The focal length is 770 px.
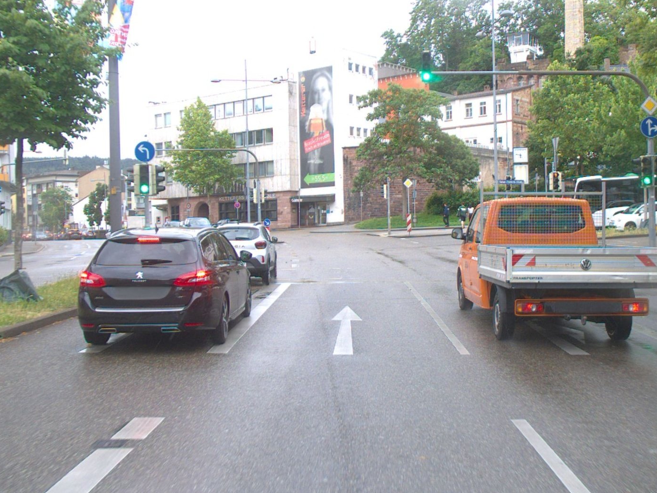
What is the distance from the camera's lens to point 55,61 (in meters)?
13.9

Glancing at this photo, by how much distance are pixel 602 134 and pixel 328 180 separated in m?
42.7

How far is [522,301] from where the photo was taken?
9631 millimetres

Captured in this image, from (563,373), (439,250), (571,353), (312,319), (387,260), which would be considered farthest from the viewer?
(439,250)

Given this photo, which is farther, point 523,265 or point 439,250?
point 439,250

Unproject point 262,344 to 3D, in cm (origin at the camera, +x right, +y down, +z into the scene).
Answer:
(-84, 118, 984)

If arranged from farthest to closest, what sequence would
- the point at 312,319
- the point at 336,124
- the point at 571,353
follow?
the point at 336,124 > the point at 312,319 > the point at 571,353

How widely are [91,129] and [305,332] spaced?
21.6 ft

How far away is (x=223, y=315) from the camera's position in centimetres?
979

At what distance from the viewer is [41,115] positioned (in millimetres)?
12954

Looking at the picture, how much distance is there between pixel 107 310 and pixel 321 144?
71.1 meters

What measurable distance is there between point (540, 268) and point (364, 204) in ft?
221

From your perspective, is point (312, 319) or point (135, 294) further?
point (312, 319)

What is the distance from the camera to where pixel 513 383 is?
25.2 ft

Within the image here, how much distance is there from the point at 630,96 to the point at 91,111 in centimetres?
2987

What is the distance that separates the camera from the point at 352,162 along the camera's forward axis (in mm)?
76455

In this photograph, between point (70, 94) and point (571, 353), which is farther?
point (70, 94)

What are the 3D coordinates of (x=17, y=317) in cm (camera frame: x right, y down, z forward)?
(-464, 100, 1180)

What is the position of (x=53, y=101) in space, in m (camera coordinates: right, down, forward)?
(-4.63, -2.34, 13.21)

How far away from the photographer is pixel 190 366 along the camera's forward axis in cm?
874

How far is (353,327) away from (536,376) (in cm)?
384

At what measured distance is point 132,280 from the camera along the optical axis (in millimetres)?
8916

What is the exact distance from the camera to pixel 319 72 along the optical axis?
7923cm
